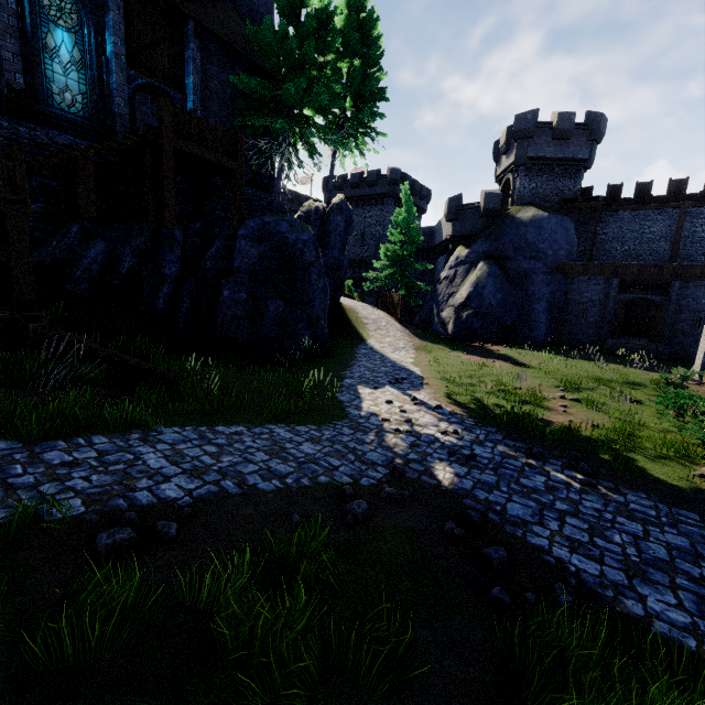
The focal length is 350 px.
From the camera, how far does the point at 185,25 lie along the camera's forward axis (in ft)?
48.0

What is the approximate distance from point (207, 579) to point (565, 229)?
99.7ft

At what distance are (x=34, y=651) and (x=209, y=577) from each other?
1200mm

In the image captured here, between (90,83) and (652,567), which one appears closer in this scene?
(652,567)

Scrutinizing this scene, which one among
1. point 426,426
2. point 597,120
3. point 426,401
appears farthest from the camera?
point 597,120

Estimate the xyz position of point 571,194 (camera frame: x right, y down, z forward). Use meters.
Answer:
(17.77, -12.84, 28.64)

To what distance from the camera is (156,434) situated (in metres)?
6.48

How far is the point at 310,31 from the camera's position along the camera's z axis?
14.5 metres

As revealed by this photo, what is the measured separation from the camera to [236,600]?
3.30 m

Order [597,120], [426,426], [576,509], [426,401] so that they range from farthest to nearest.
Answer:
[597,120]
[426,401]
[426,426]
[576,509]

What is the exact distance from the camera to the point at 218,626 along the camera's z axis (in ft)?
9.94

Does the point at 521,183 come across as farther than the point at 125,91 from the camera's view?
Yes

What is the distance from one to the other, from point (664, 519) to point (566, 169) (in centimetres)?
3059

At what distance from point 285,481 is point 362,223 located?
44665 mm

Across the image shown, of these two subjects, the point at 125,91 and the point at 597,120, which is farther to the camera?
the point at 597,120

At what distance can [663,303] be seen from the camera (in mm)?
21859

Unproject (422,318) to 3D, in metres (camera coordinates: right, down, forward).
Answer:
(6.44, -3.09, 32.47)

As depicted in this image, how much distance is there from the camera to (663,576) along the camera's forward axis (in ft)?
15.3

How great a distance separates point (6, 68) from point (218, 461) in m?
13.7

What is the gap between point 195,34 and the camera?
14578 mm

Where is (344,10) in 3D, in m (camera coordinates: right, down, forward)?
(-0.46, -19.13, 19.72)

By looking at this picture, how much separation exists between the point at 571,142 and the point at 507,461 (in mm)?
30592

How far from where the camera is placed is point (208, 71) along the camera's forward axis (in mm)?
15812
